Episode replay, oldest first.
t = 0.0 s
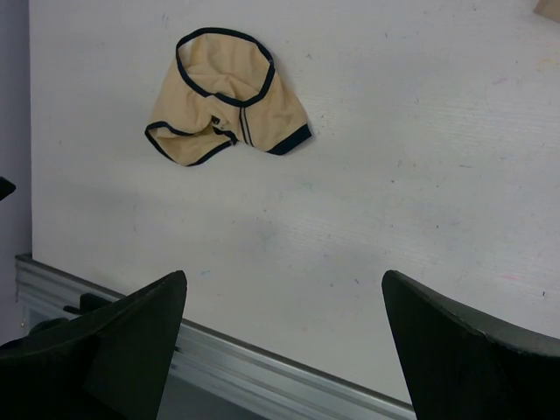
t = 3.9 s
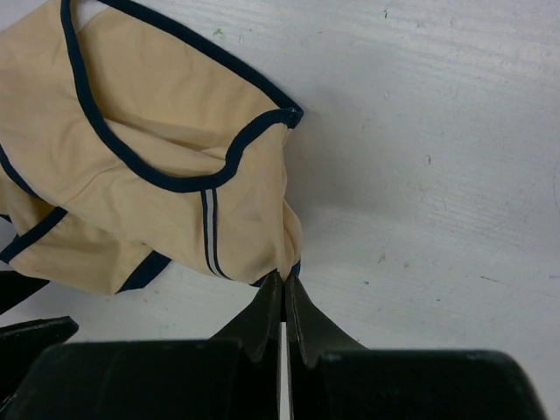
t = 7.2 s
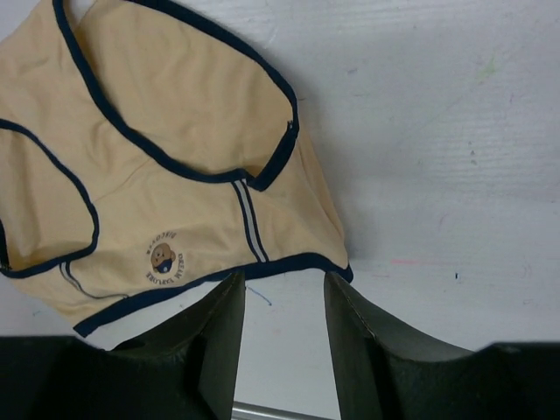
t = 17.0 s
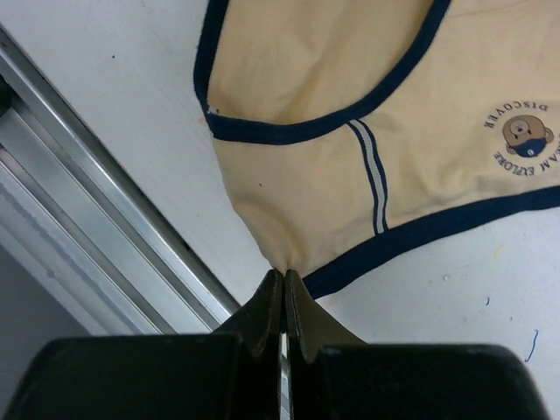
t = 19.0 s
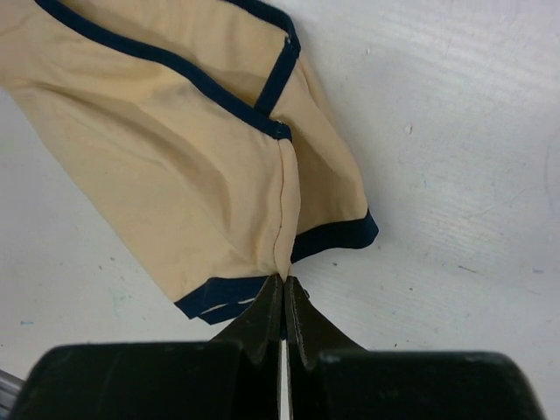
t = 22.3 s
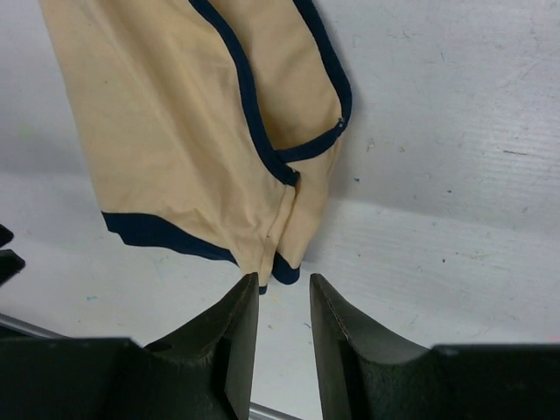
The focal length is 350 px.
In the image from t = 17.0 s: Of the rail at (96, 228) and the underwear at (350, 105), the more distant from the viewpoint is the rail.
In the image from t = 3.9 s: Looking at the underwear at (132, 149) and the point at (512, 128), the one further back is the underwear at (132, 149).
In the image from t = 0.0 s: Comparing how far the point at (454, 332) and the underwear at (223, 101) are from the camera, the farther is the underwear at (223, 101).
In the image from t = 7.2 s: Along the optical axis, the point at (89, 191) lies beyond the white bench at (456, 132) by 84 millimeters.
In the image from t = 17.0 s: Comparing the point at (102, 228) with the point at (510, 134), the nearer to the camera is the point at (510, 134).
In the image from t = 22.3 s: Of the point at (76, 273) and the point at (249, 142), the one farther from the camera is the point at (76, 273).
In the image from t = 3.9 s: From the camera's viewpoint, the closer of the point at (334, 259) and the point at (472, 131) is the point at (472, 131).
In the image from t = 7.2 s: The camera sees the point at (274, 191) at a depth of 197 millimeters.
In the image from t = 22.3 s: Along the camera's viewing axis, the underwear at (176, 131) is 187 millimeters out.
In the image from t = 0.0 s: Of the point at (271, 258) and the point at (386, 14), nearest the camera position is the point at (386, 14).
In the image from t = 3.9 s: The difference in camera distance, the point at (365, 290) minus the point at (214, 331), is -45 millimeters.
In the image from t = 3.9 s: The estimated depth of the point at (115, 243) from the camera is 239 millimeters.
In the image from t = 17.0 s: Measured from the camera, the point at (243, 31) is 164 millimeters away.
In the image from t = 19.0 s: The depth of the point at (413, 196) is 176 millimeters.
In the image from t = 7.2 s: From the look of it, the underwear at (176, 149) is 220 millimeters from the camera.
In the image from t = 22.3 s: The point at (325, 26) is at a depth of 150 millimeters.
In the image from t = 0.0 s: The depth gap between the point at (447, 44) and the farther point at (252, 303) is 129 millimeters.
